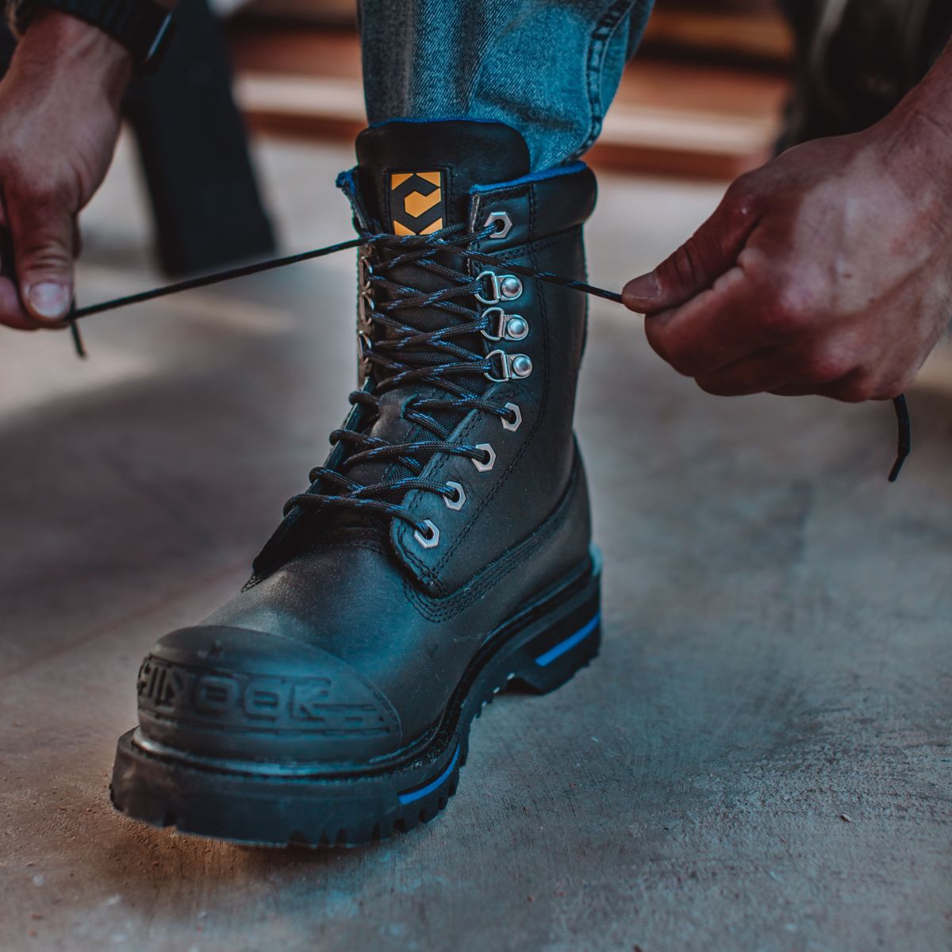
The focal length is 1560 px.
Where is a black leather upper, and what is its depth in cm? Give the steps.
Pixel: (373, 584)
Edges: (278, 760), (587, 170)
Apparent size = sqrt((587 - 278)**2 + (760 - 170)**2) = 666 px
Physical size ~ 29.4 cm
Distance from the camera = focal length * physical size / apparent size = 1560 * 29.4 / 666 = 68.9 cm
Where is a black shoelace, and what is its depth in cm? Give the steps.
Pixel: (409, 356)
Edges: (72, 322), (906, 413)
Apparent size = sqrt((906 - 72)**2 + (413 - 322)**2) = 839 px
Physical size ~ 38.5 cm
Distance from the camera = focal length * physical size / apparent size = 1560 * 38.5 / 839 = 71.6 cm
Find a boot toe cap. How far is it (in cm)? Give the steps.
Pixel: (260, 700)
Edges: (138, 679), (399, 724)
Apparent size = sqrt((399 - 138)**2 + (724 - 679)**2) = 265 px
Physical size ~ 10.7 cm
Distance from the camera = focal length * physical size / apparent size = 1560 * 10.7 / 265 = 63.0 cm
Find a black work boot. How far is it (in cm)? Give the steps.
Pixel: (398, 527)
Edges: (278, 841), (523, 143)
Apparent size = sqrt((523 - 278)**2 + (841 - 143)**2) = 740 px
Physical size ~ 33.4 cm
Distance from the camera = focal length * physical size / apparent size = 1560 * 33.4 / 740 = 70.4 cm
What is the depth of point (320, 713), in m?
0.632
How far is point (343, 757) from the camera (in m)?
0.635
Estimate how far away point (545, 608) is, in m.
0.762
